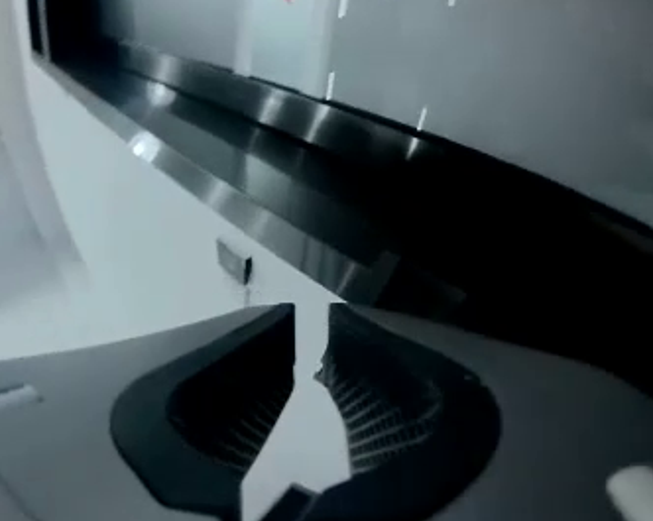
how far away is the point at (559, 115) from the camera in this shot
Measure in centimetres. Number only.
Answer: 31.2
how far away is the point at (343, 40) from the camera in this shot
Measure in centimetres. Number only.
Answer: 39.6
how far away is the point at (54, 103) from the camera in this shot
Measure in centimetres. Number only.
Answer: 104.0
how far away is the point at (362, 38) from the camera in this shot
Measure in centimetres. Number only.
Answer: 38.0
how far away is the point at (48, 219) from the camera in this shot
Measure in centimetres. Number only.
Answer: 335.8
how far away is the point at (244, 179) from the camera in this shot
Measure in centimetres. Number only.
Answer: 43.5
